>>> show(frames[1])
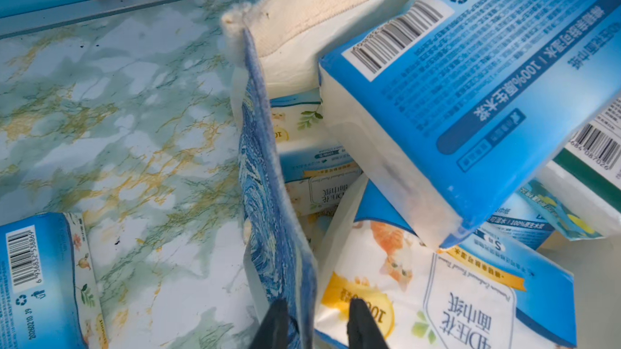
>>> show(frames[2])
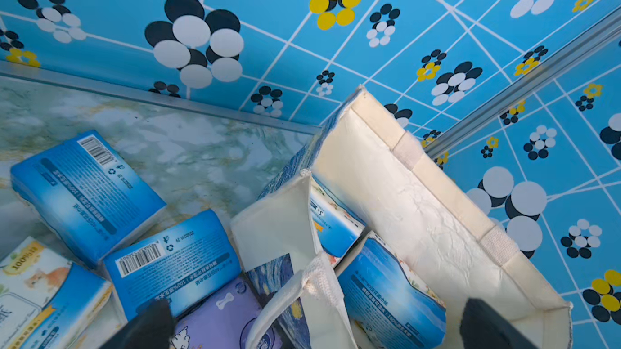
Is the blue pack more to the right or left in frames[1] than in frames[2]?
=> Right.
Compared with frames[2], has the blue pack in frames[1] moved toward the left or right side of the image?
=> Right.
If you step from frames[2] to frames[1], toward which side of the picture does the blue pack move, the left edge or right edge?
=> Right edge.
